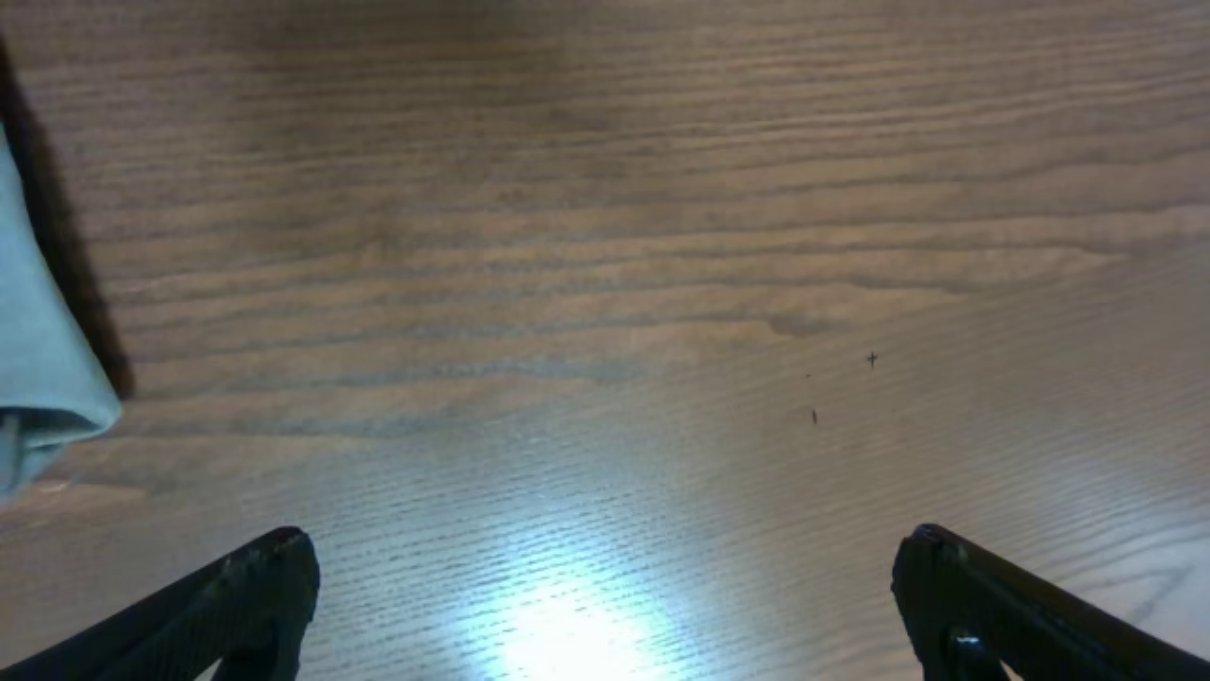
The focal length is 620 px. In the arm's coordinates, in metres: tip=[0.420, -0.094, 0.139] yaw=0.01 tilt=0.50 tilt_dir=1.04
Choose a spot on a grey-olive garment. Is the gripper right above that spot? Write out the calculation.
Grey-olive garment: at (61, 407)
Spot straight below the gripper: (502, 413)
Offset right in the picture ~ -0.133 m
Offset up in the picture ~ 0.008 m
Picture right, in the arm's axes = (cos(yaw), sin(yaw)) = (cos(0.01), sin(0.01)) = (1.000, 0.010)
Picture up, in the arm's axes = (-sin(yaw), cos(yaw)) = (-0.010, 1.000)
Move = offset right * picture right + offset up * picture up = -0.133 * (1.000, 0.010) + 0.008 * (-0.010, 1.000) = (-0.133, 0.007) m
Target = tip + move = (0.420, -0.094) + (-0.133, 0.007) = (0.287, -0.087) m
Length of the move = sqrt((-0.133)**2 + 0.007**2) = 0.133 m
Lined up (within 0.02 m)? 0.133 >= 0.02, so no
